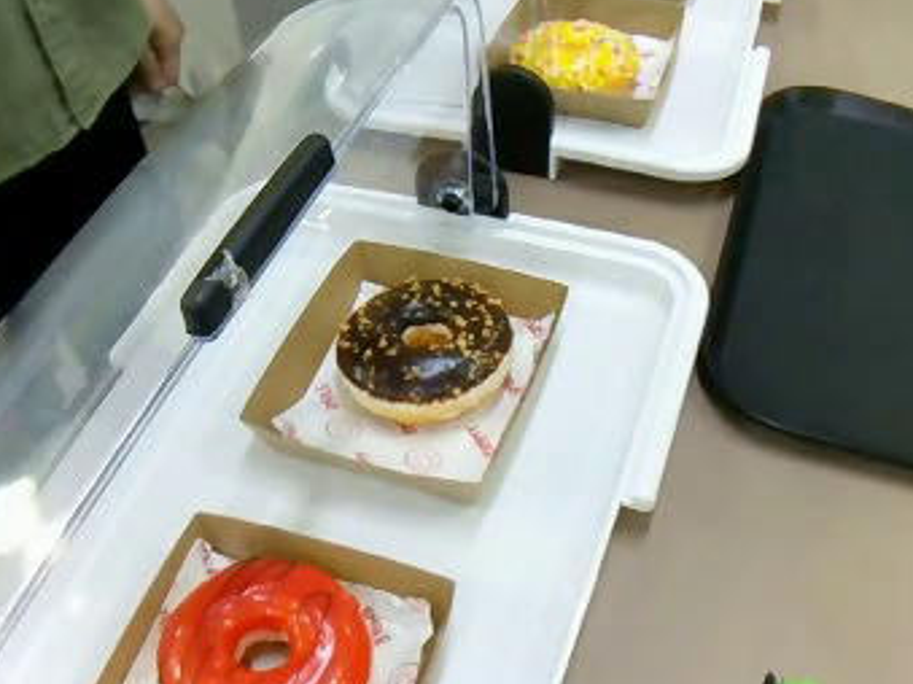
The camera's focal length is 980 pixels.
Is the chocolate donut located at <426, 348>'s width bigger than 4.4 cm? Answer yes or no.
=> Yes
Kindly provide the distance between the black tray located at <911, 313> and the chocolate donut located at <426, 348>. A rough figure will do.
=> 30 cm
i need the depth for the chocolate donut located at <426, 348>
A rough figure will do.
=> 51 cm
